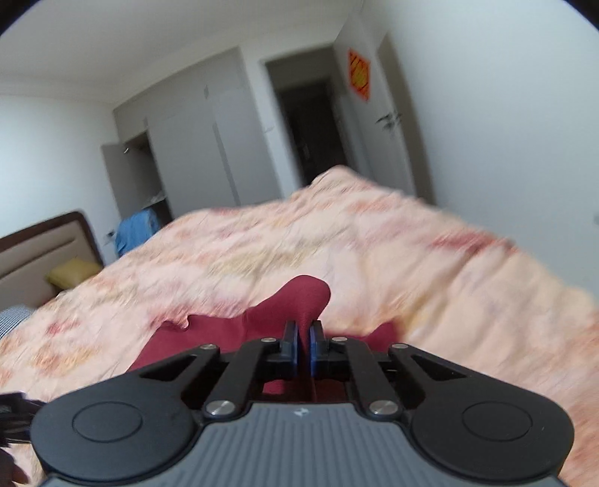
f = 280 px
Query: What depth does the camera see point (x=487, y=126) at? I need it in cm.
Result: 127.3 cm
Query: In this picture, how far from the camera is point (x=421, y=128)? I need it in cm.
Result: 211.5 cm
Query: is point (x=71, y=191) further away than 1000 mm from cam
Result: yes
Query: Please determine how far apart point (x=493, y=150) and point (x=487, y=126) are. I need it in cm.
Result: 15.6 cm
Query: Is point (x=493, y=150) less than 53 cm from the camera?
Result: no
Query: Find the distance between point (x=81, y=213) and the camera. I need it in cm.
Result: 183.4 cm
